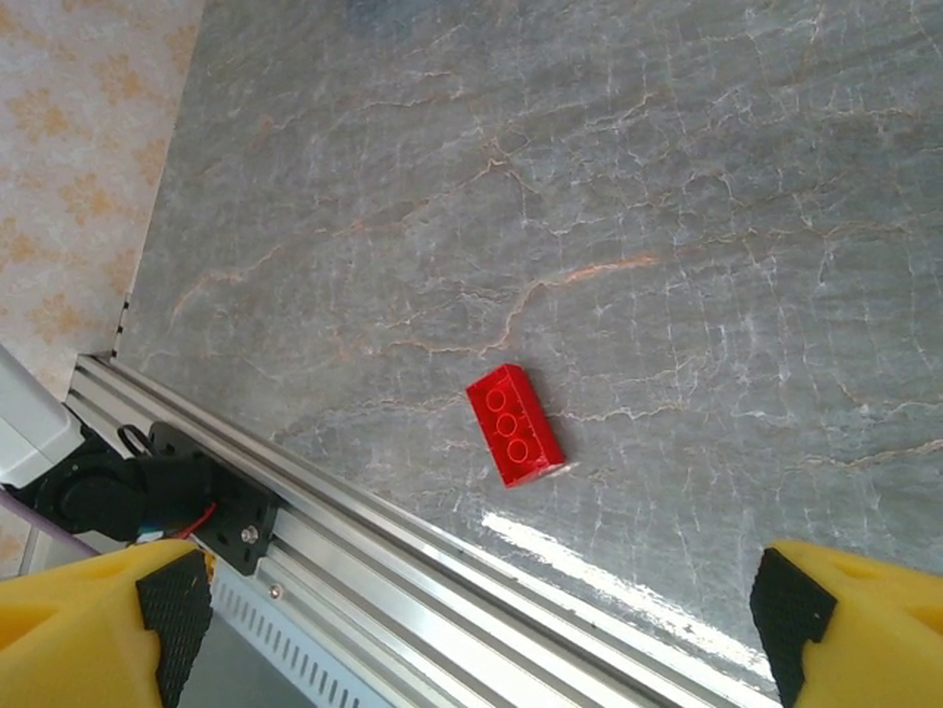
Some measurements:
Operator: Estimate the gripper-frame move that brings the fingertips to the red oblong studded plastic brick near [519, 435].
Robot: right 23 mm, down 113 mm, forward 201 mm
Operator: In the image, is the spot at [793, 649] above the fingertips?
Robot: no
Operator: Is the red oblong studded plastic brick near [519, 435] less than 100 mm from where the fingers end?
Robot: no
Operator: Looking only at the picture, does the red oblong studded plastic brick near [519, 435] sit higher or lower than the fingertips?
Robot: higher
